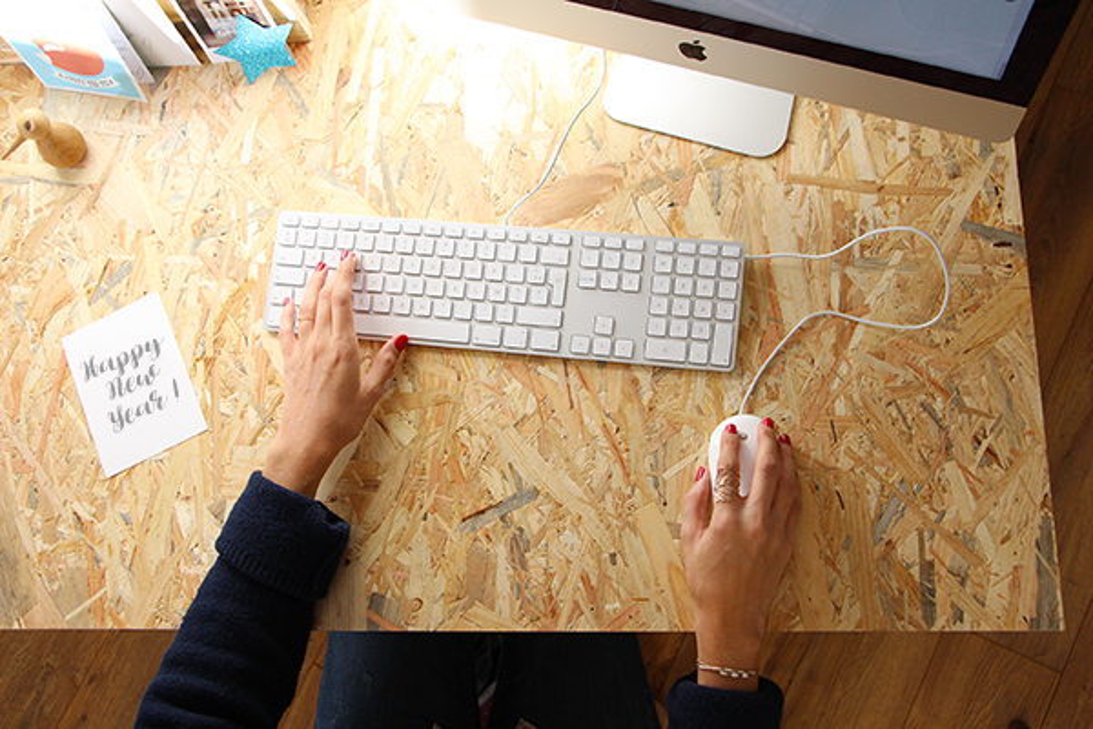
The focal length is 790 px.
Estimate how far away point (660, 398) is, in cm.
71.4
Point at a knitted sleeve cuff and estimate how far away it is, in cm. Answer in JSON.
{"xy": [283, 540], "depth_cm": 65.8}
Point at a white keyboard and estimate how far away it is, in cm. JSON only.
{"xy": [523, 287], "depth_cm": 72.5}
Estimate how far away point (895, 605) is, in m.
0.668
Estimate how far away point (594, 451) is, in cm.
70.5
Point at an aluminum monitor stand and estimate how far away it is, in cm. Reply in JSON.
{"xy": [698, 106], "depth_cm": 75.4}
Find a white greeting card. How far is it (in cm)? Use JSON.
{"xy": [133, 385], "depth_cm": 73.0}
